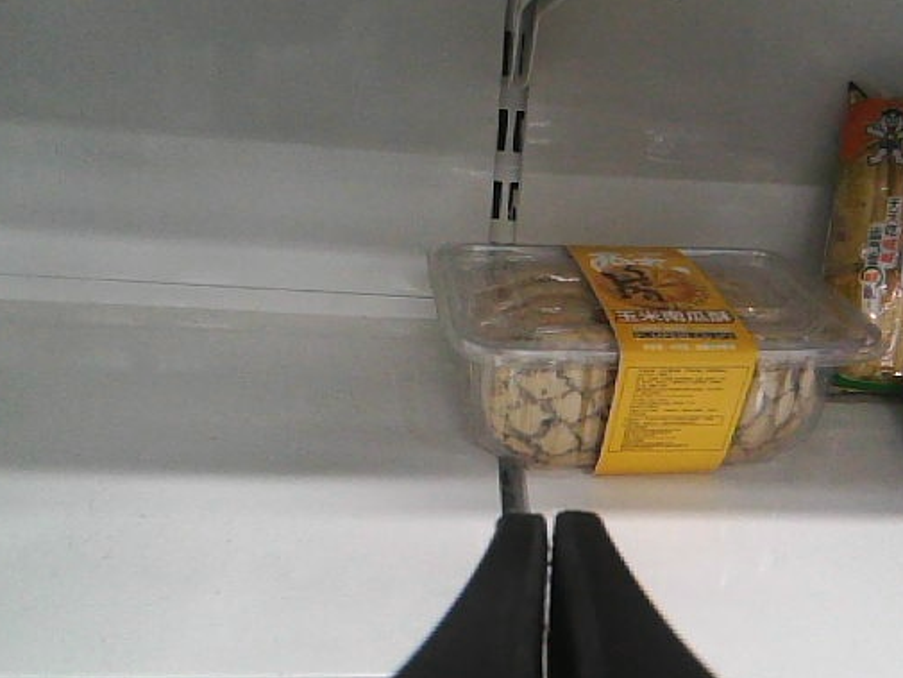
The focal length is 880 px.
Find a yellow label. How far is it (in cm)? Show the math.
Pixel: (689, 353)
Opposite edges: (618, 361), (757, 344)
Span in pixels = sqrt((757 - 618)^2 + (361 - 344)^2) = 140 px
Actual span: about 7.6 cm
Depth = focal length * actual span / span in pixels = 880 * 7.6 / 140 = 47.8 cm
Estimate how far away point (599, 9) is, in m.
0.582
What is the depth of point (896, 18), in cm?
60.9
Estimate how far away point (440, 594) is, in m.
0.403
